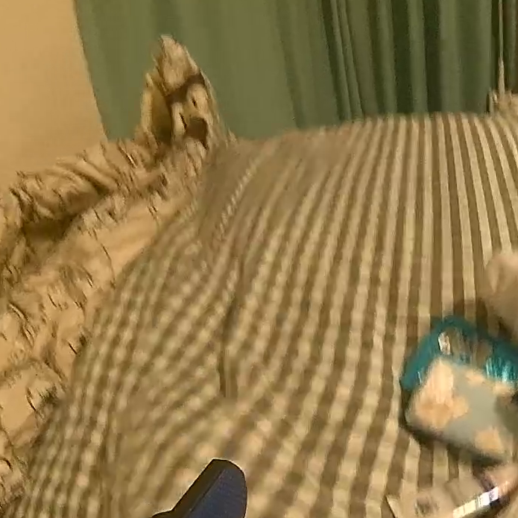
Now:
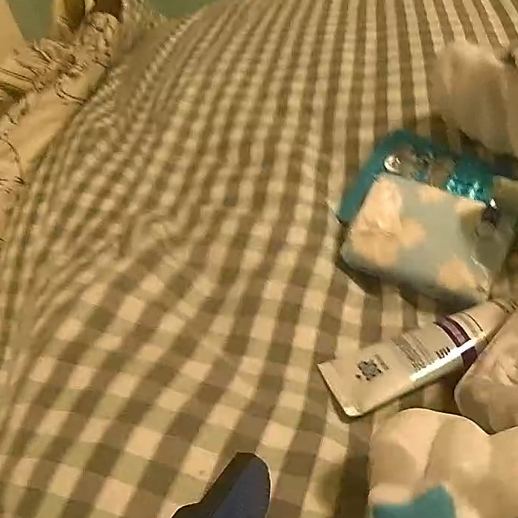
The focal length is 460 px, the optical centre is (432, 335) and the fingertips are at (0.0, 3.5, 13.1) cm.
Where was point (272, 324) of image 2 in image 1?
[355, 467]
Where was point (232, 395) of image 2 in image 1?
[335, 516]
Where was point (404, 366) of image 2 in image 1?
[449, 505]
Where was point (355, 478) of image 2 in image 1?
out of view
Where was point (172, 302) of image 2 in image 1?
[280, 441]
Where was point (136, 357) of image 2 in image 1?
[263, 482]
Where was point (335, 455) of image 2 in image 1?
out of view
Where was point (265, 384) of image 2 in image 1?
[353, 510]
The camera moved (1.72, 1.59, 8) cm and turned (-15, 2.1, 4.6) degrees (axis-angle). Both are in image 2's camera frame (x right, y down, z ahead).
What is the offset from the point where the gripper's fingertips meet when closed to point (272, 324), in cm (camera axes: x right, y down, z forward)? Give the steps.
Match in image 1: (355, 467)
Lens distortion: small
Corrected for the turn = (355, 467) rotated by (15, -2.1, -4.6) degrees = (347, 350)
Shift in x = 347 - 272 = 75 px
Pixels from centre = 347 - 432 = -85 px
Depth = (focal length * move right - pixels from centre * move ahead) / shift = (460 * 1.72 - (-85) * 8) / 75 = (791.2 - (-680)) / 75 = 1471.2 / 75 = 19.6 cm
Right of the camera ~ -7.1 cm
Down from the camera ~ -0.5 cm
From the fingertips = (right, down, depth) - fingertips = (-7.1, -0.5, 19.6) - (0.0, 3.5, 13.1) = (-7.1, -4.0, 6.5) cm
Between the fingers? no
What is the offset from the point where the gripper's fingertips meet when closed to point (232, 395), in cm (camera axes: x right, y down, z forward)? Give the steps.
Match in image 1: (335, 516)
Lens distortion: significant, but it mostly cancels in the depth
Corrected for the turn = (335, 516) rotated by (15, -2.1, -4.6) degrees = (334, 395)
Shift in x = 334 - 232 = 102 px
Pixels from centre = 334 - 432 = -98 px
Depth = (focal length * move right - pixels from centre * move ahead) / shift = (460 * 1.72 - (-98) * 8) / 102 = (791.2 - (-784)) / 102 = 1575.2 / 102 = 15.4 cm
Right of the camera ~ -7.3 cm
Down from the camera ~ 2.2 cm
From the fingertips = (right, down, depth) - fingertips = (-7.3, 2.2, 15.4) - (0.0, 3.5, 13.1) = (-7.3, -1.3, 2.3) cm
Between the fingers? no
